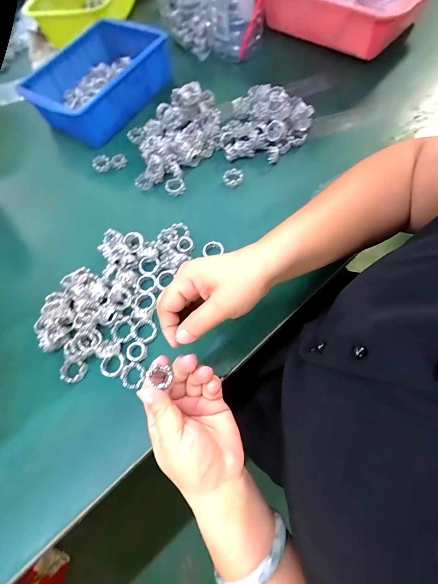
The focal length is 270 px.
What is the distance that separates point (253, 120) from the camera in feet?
1.44

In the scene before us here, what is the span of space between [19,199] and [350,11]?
2.095 feet

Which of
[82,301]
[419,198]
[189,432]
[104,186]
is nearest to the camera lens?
[189,432]

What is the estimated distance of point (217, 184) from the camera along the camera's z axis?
16.55 inches

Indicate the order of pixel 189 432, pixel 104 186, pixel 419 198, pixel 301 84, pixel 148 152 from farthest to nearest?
pixel 301 84 → pixel 104 186 → pixel 148 152 → pixel 419 198 → pixel 189 432

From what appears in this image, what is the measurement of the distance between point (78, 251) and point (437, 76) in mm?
701

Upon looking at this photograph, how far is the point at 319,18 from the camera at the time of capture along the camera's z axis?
0.46 m

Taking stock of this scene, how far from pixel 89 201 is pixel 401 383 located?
499 millimetres

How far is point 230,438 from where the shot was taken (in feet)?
0.79

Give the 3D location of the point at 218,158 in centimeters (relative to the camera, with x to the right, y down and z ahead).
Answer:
(-0.1, -21.5, 44.1)

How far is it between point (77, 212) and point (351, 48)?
57.7 centimetres

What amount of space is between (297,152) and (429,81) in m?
0.30

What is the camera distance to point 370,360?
0.18m

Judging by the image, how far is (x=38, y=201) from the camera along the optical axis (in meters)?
0.50

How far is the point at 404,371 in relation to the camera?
161 mm

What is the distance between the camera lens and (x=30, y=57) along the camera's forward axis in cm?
60.6

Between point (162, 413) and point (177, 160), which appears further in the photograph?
point (177, 160)

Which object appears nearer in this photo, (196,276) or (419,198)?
(196,276)

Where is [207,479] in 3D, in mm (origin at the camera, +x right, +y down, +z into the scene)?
(-9, 146, 212)

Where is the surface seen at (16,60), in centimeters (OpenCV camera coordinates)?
(-45.7, -52.3, 61.7)

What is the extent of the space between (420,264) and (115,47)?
672mm

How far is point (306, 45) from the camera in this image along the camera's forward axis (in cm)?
51.8

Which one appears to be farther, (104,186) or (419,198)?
(104,186)
